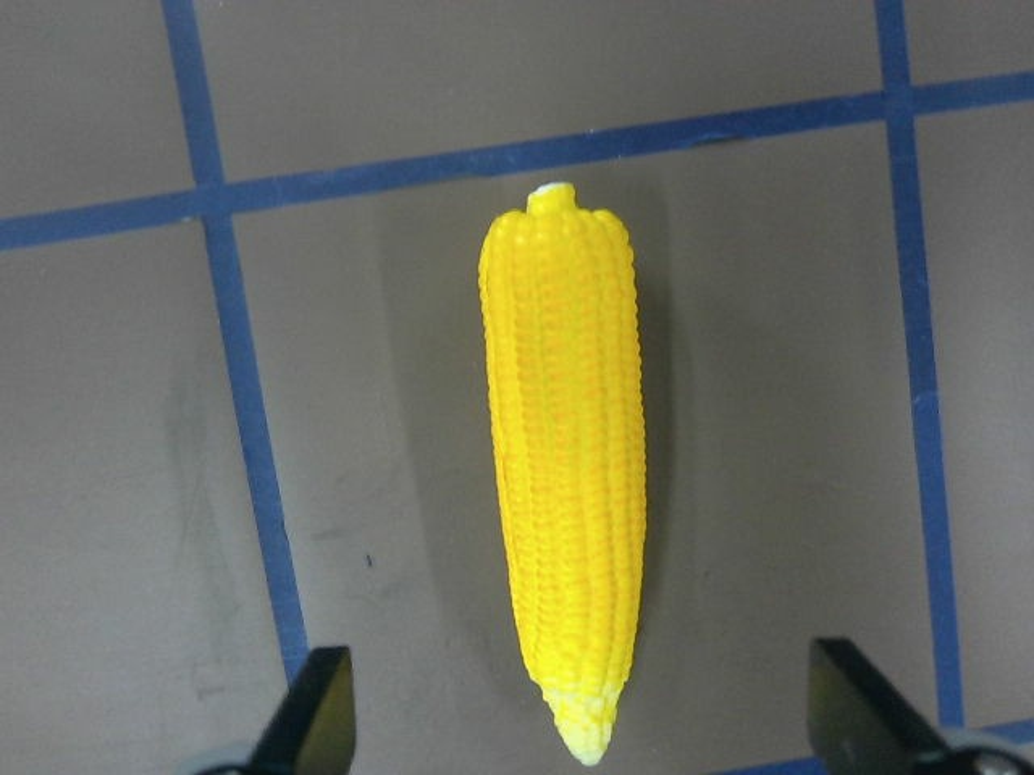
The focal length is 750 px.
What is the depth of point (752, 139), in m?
0.252
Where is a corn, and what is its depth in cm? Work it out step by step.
Position in the image: (566, 469)
Opposite edges: (496, 480), (644, 468)
Span in the image = √((644 − 496)² + (480 − 468)²) = 148 px
True span ≈ 4.6 cm
Distance = focal length × true span / span in the image = 750 × 4.6 / 148 = 23.3 cm
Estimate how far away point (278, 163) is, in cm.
24.6
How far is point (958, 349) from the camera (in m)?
0.265
